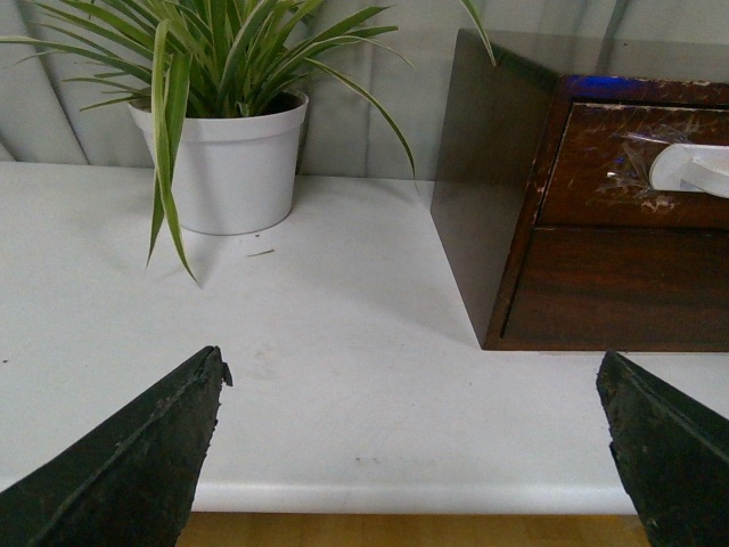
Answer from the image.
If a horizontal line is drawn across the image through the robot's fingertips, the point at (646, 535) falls below it.
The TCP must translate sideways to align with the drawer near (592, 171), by 12.7cm right.
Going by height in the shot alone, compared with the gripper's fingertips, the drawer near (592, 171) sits higher.
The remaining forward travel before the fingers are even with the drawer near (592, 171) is 18.8cm.
